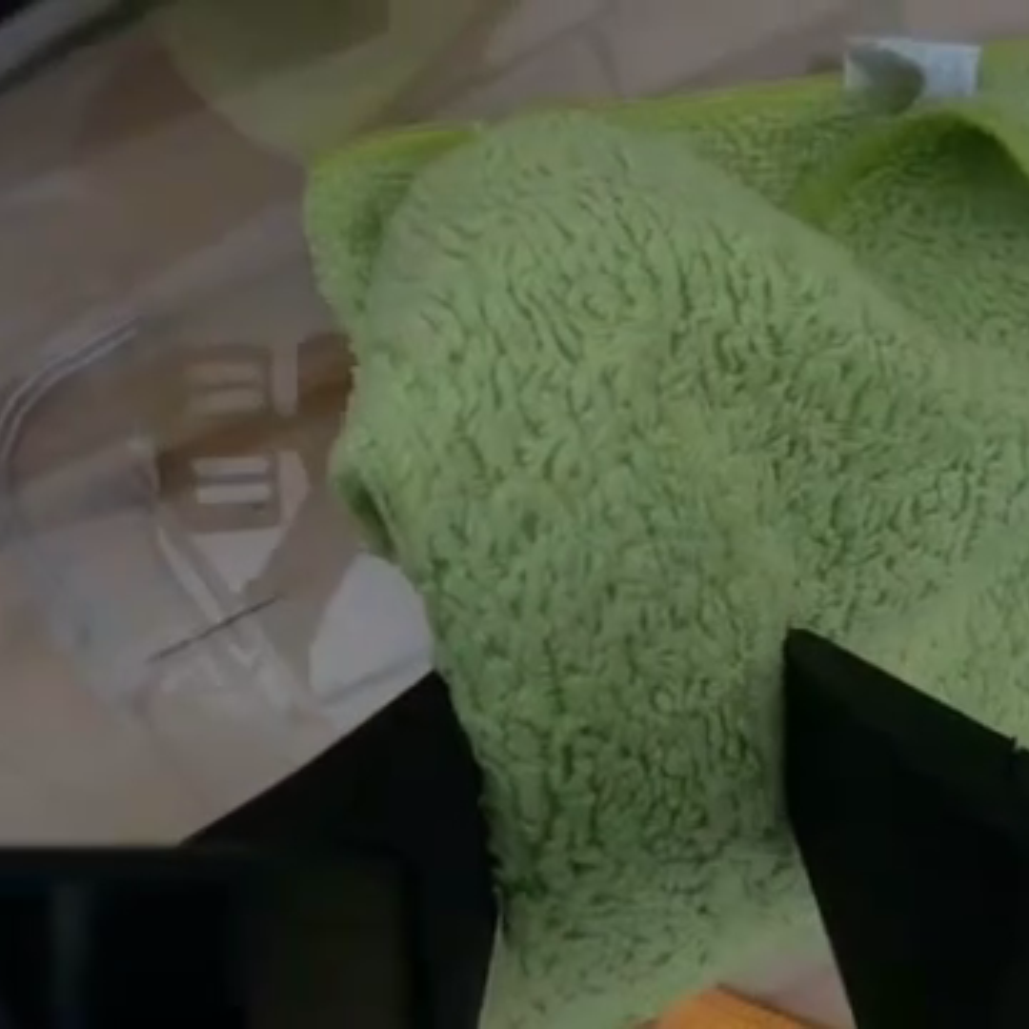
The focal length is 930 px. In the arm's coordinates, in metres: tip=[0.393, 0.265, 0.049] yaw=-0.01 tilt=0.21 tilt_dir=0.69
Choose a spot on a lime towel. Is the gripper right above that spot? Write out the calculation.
Lime towel: pixel (804, 490)
Spot straight below the gripper: (664, 685)
Gap right in the picture: about 0.018 m
Gap up in the picture: about 0.022 m
Picture right, in the arm's axes = (cos(yaw), sin(yaw)) = (cos(-0.01), sin(-0.01)) = (1.000, -0.010)
Picture up, in the arm's axes = (-sin(yaw), cos(yaw)) = (0.010, 1.000)
Move = gap right * picture right + gap up * picture up = 0.018 * (1.000, -0.010) + 0.022 * (0.010, 1.000) = (0.018, 0.022) m
Target = tip + move = (0.393, 0.265) + (0.018, 0.022) = (0.411, 0.287) m
Distance to move = sqrt(0.018^2 + 0.022^2) = 0.028 m
Lined up (within 0.02 m)? 0.028 >= 0.02, so no
